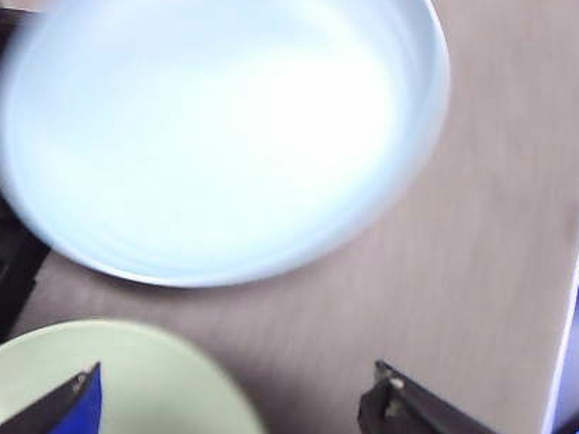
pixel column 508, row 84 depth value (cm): 35.7
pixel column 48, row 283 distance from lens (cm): 35.0
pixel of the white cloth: Not in view
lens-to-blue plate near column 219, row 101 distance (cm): 34.5
